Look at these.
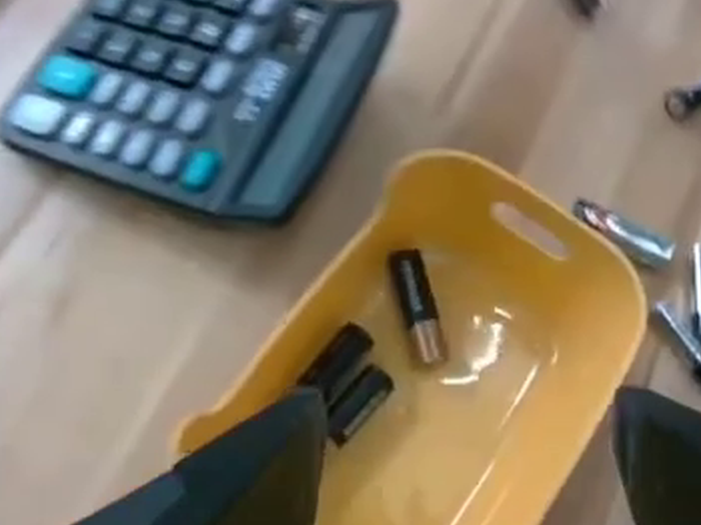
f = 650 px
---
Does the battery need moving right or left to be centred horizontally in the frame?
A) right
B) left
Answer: B
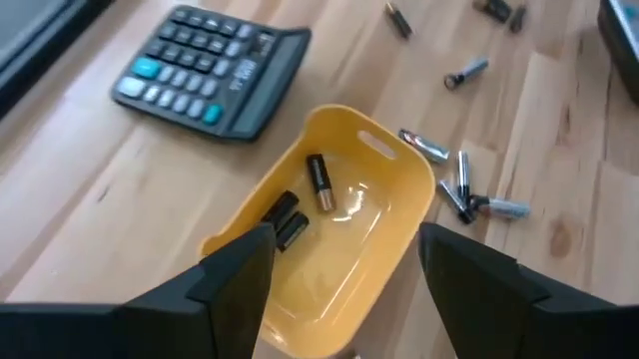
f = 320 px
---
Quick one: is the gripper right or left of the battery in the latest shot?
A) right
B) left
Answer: B
